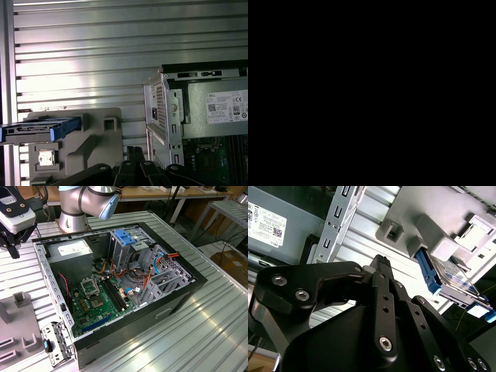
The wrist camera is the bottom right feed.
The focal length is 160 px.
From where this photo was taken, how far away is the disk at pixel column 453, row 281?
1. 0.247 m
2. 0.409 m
1.

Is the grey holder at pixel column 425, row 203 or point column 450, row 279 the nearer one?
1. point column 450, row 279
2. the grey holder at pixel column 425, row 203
1.

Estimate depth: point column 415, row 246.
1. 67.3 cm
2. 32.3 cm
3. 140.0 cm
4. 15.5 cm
2.

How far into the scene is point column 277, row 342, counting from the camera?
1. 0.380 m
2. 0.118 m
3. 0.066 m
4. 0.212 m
3.

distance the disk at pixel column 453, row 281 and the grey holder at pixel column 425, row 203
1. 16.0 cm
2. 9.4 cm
1.

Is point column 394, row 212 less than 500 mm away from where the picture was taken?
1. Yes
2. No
1.

